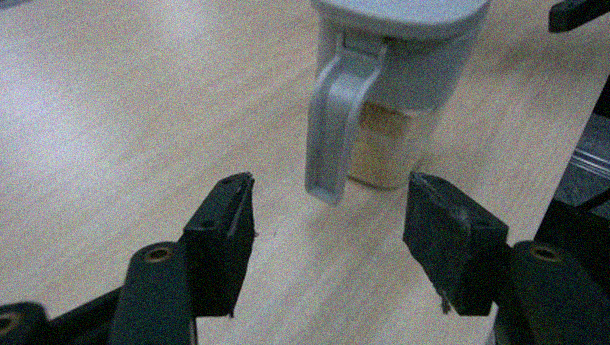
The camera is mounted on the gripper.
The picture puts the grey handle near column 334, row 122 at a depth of 14.2 cm.
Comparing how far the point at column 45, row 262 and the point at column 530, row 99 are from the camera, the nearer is the point at column 45, row 262.
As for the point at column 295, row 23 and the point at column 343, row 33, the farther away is the point at column 295, row 23.
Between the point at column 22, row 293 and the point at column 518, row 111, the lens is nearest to the point at column 22, row 293.
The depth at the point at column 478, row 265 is 7.1 cm.
